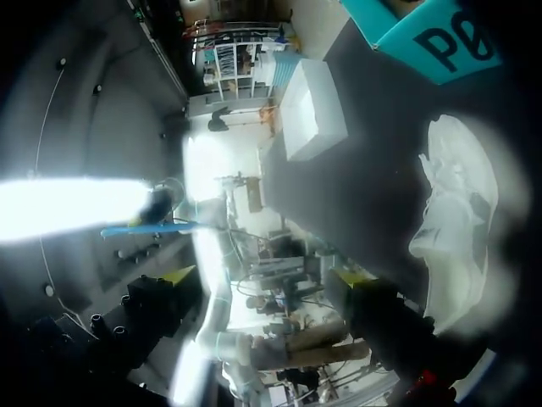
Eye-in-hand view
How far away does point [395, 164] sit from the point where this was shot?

1.0 ft

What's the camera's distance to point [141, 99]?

8.5 ft

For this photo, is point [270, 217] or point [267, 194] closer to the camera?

point [267, 194]

